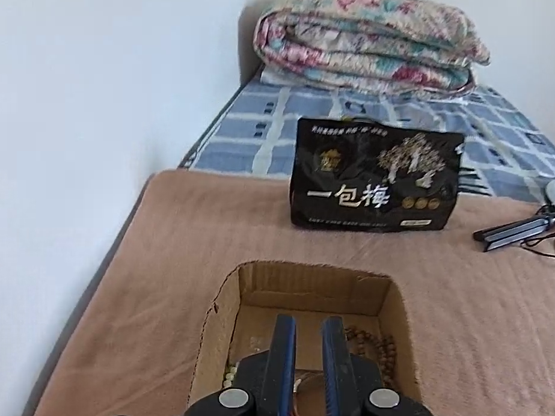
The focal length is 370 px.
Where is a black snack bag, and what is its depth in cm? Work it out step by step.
Position in the image: (360, 174)
Endpoints: (372, 231), (379, 123)
Span in pixels = √((379 - 372)² + (231 - 123)²) = 108 px
Actual span ≈ 14.9 cm
Distance from the camera = focal length × actual span / span in pixels = 370 × 14.9 / 108 = 51.0 cm
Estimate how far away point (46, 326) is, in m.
0.32
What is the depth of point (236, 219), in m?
0.52
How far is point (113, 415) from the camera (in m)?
0.28
